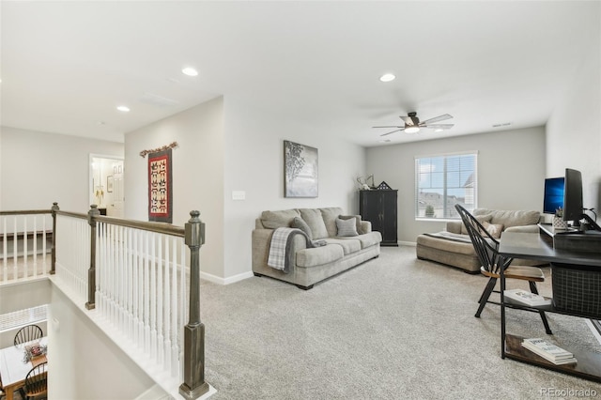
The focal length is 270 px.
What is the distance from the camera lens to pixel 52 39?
2275 mm

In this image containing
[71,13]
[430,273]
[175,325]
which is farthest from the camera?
[430,273]

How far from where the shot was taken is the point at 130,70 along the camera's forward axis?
283cm

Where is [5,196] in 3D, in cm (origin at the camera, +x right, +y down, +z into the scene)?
(-530, -6, 489)

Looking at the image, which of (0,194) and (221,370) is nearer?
(221,370)

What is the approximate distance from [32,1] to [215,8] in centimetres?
122

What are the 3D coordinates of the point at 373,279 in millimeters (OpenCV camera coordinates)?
(994, 1084, 3719)

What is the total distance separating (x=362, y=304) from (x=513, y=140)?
15.8ft

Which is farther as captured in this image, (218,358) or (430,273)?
(430,273)

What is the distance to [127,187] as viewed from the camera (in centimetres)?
543

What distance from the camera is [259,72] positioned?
289 cm

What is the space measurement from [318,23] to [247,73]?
110 centimetres

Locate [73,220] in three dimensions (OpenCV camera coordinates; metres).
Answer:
(-2.57, 0.23, 3.09)

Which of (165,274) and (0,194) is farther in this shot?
(0,194)

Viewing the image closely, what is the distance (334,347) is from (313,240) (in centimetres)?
219

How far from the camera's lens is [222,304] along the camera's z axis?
112 inches

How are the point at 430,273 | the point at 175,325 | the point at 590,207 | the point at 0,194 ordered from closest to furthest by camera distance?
the point at 175,325 < the point at 590,207 < the point at 430,273 < the point at 0,194

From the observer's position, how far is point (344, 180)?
20.4 ft

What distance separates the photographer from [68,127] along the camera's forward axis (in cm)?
503

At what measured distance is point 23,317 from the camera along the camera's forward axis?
4.62 meters

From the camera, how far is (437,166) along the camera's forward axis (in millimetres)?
6188

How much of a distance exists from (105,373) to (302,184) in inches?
139

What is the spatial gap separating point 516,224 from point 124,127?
7.16m
